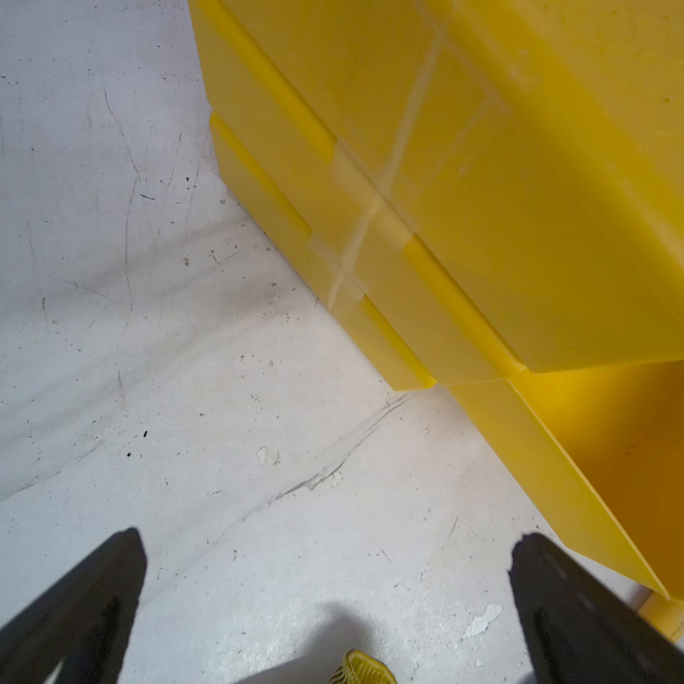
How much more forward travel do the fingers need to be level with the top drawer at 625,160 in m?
0.028 metres
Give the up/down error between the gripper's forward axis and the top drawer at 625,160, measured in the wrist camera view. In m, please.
up by 0.082 metres
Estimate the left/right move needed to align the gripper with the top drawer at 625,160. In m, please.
right by 0.063 metres
